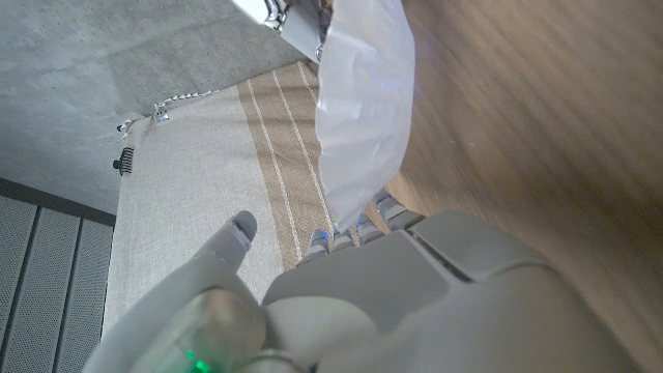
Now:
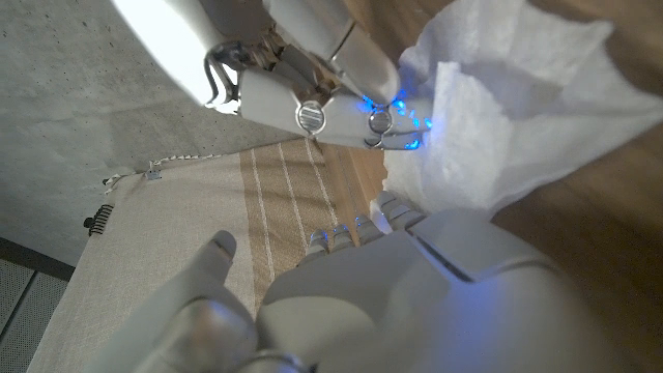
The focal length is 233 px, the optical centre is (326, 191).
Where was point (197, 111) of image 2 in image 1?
[188, 44]
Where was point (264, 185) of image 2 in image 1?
[265, 113]
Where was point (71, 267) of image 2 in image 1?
[109, 214]
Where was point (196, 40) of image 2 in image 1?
out of view
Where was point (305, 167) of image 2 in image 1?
[301, 91]
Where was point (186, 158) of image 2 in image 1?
[187, 96]
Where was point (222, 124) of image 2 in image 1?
[215, 56]
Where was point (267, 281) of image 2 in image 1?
[279, 192]
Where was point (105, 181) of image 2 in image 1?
[119, 128]
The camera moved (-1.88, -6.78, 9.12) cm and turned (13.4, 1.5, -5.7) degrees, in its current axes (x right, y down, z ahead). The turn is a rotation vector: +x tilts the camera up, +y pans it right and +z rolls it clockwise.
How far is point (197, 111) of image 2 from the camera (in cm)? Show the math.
In image 1: (188, 44)
Lens distortion: small, but non-square pixels can throw off triangulation
Depth: about 84.2 cm
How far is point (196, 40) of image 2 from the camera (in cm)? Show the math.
In image 1: out of view, so can't triangulate
Depth: about 10.3 cm
